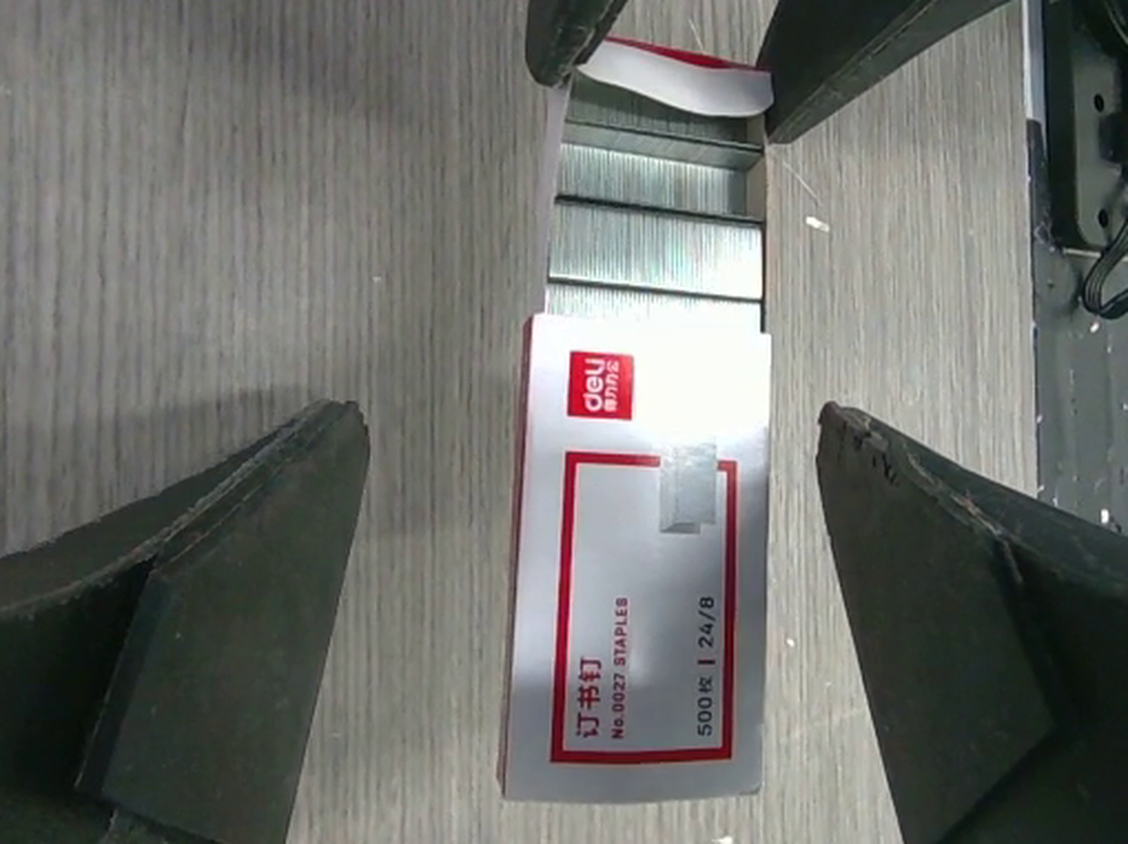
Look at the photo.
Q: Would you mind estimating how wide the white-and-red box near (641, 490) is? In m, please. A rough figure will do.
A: 0.04
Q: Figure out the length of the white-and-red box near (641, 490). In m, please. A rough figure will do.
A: 0.07
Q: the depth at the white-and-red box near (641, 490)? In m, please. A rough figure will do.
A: 0.13
